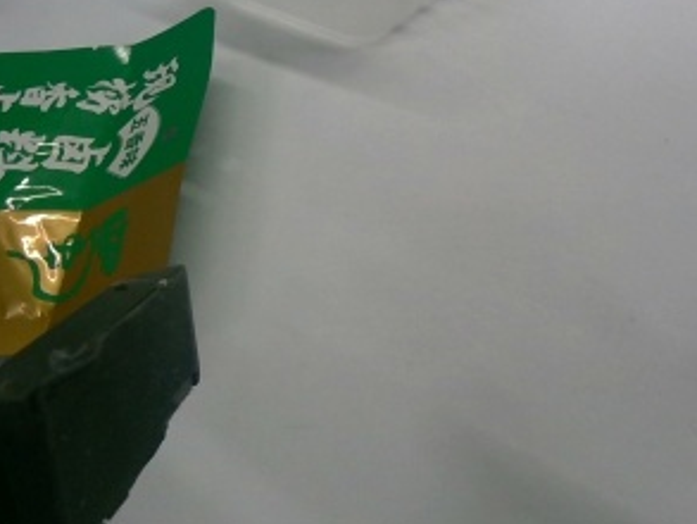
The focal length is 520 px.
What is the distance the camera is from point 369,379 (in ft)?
0.550

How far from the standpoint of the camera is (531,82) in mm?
244

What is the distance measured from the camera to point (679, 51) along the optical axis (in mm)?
247

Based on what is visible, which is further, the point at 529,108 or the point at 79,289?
the point at 529,108

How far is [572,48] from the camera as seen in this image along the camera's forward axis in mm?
257

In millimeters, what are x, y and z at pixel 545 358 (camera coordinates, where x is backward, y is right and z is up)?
(-163, 64, -32)

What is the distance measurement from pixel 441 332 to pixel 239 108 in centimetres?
15.5

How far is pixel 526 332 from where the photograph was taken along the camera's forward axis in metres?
0.169

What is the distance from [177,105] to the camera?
0.220m

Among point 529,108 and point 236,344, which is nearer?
point 236,344

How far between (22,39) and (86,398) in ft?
1.093

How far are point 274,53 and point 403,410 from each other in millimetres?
208

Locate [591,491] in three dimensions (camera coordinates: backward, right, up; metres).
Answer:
(-0.139, 0.068, -0.065)

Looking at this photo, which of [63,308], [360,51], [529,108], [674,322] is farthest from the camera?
[360,51]

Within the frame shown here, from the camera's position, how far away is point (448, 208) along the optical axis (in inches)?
8.03

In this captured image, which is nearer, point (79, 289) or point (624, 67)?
point (79, 289)

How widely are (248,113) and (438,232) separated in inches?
4.60

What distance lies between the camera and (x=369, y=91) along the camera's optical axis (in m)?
0.253

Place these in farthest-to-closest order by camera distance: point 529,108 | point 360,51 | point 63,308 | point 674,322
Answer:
point 360,51 > point 529,108 > point 63,308 > point 674,322

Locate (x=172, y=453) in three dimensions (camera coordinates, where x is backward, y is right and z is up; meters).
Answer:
(-0.162, -0.052, -0.057)

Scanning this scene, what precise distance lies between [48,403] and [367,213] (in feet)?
0.520

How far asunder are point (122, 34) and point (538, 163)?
0.249 meters

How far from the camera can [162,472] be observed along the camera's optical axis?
0.523 ft
